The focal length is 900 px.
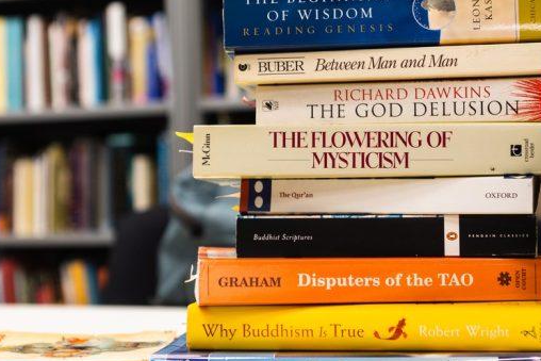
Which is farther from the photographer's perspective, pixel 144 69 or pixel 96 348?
pixel 144 69

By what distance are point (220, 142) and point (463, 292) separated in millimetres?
207

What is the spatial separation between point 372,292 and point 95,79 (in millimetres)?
2116

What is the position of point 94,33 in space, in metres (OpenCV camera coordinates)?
(-0.51, -0.43, 2.62)

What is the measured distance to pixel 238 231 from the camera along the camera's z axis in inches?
26.2

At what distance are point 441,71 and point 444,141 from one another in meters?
0.05

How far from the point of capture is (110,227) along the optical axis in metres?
2.65

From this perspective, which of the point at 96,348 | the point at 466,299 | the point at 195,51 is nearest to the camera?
the point at 466,299

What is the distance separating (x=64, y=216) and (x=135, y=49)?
0.54 m

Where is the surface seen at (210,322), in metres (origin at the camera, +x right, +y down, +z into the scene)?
(-0.04, 0.10, 0.66)

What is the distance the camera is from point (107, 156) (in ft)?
8.74

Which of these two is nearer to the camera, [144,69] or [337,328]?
[337,328]

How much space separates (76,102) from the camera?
105 inches

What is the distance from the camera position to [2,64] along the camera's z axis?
274cm

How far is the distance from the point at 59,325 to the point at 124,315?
4.6 inches

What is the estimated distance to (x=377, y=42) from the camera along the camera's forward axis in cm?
66

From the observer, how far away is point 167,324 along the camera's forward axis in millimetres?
1183

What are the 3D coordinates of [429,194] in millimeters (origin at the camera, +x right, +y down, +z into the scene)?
(116, 10, 650)

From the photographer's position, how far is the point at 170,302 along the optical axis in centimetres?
193

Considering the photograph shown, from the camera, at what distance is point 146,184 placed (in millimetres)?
2625

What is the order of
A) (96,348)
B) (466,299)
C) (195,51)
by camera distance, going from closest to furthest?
(466,299), (96,348), (195,51)

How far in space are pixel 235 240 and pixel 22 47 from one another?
2213 mm

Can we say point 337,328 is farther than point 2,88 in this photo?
No
